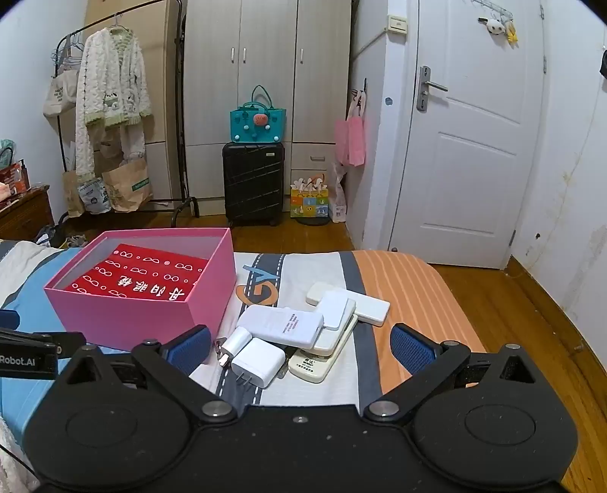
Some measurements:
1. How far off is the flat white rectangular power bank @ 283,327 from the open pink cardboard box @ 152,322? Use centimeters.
17.3 cm.
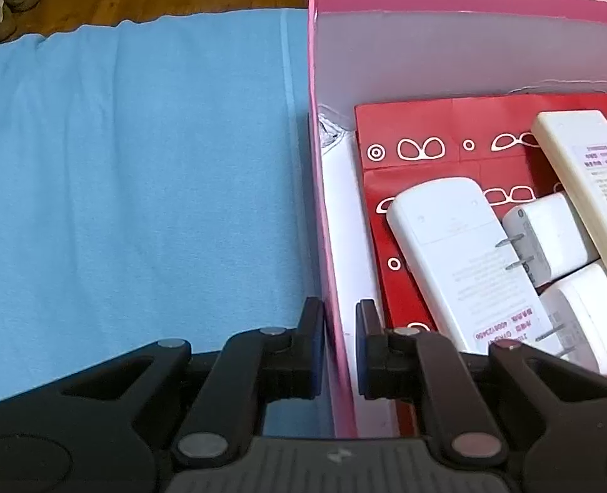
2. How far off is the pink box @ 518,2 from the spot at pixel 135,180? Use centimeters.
24.0 cm.
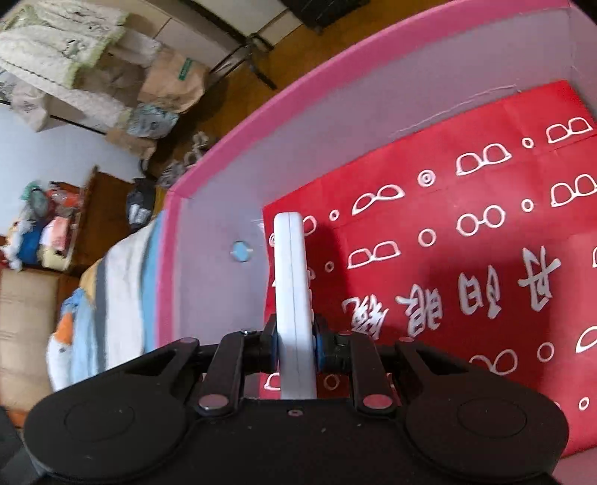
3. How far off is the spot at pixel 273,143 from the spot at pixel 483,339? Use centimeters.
15.4 cm.
